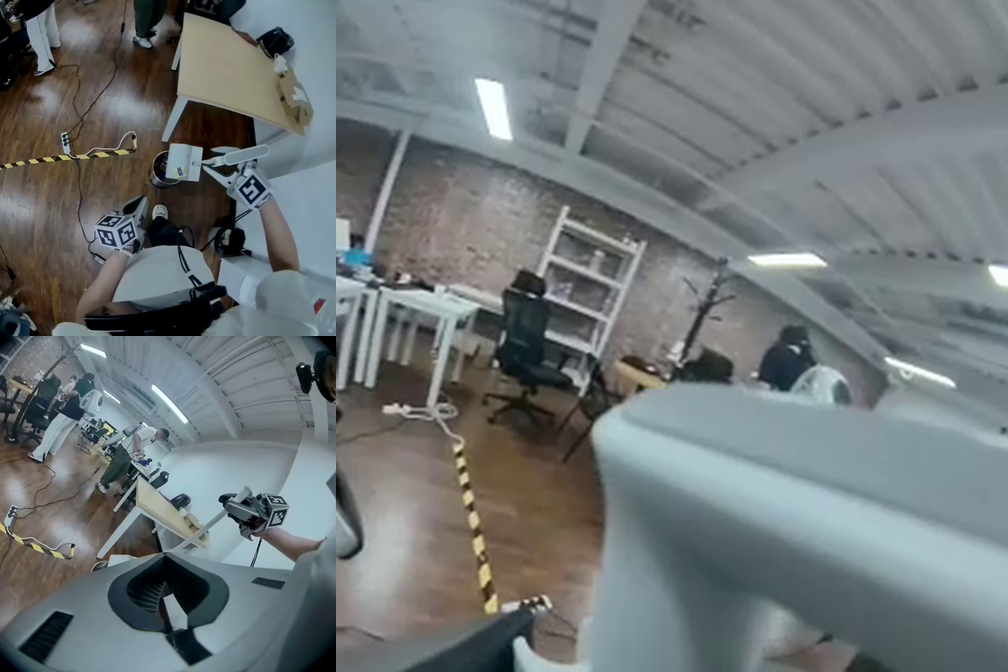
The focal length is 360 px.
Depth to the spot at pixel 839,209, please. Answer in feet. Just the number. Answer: 12.2
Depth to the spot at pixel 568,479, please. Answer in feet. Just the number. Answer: 7.2
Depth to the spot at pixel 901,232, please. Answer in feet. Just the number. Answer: 11.3
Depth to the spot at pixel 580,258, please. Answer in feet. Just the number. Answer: 14.8
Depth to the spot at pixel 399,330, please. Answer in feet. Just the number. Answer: 9.6
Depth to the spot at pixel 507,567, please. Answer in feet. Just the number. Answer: 3.9
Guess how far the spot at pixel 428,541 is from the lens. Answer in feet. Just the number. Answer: 3.6
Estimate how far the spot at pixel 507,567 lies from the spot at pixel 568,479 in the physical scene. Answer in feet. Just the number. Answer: 3.3
